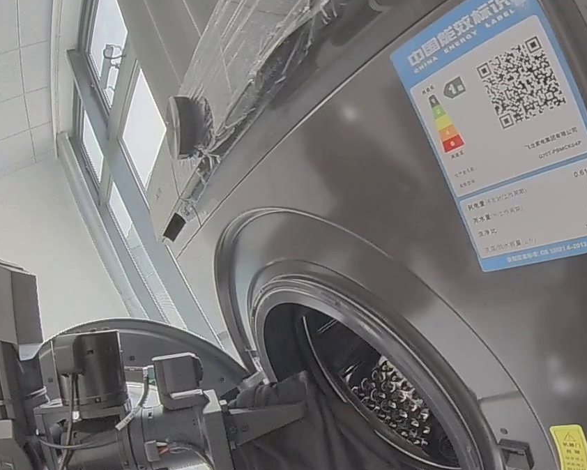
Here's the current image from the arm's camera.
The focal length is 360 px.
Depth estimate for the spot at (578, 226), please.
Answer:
11.0 centimetres
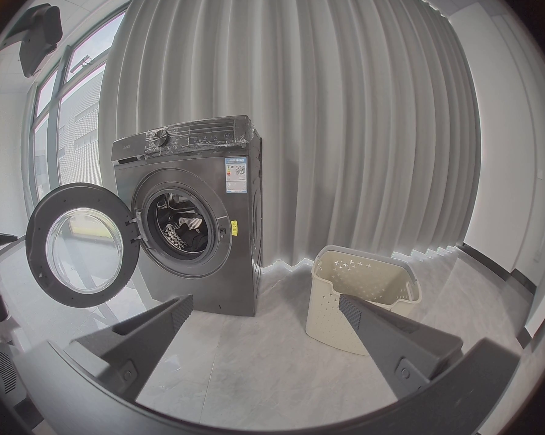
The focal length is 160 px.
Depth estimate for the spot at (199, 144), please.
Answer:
42.9 centimetres
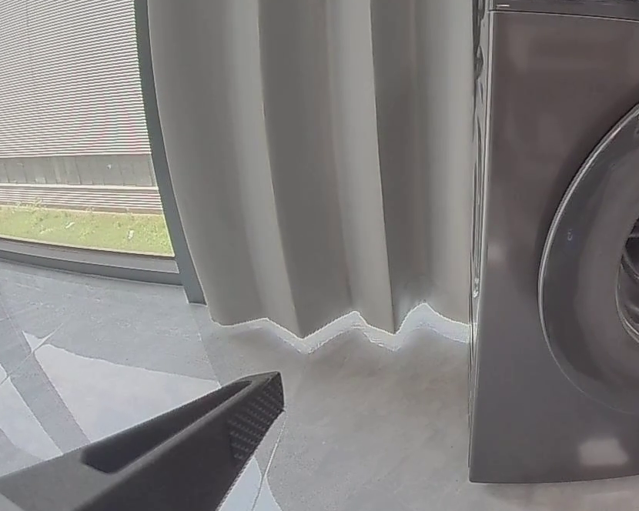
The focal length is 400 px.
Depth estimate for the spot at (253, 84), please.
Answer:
75.1 centimetres
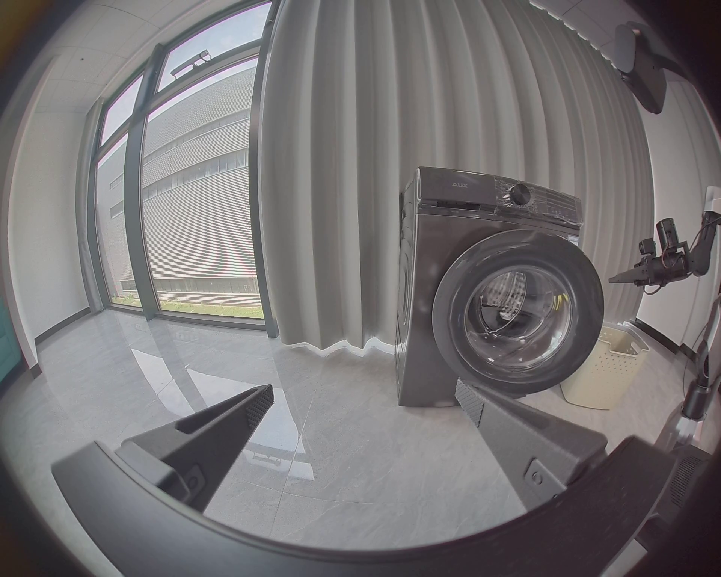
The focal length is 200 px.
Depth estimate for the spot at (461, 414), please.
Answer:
64.3 centimetres
